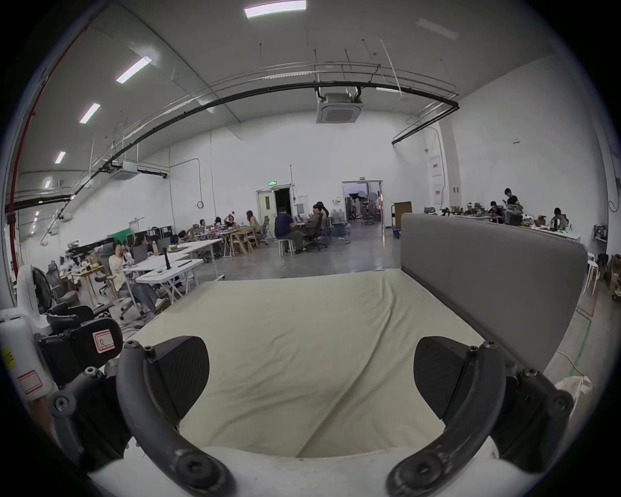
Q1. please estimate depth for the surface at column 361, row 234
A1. 256.6 inches.

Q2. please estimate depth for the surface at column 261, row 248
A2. 222.5 inches.

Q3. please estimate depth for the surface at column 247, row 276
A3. 131.7 inches.

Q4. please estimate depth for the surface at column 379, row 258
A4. 149.0 inches.

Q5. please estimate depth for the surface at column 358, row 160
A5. 258.7 inches.

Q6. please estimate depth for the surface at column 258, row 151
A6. 255.2 inches.

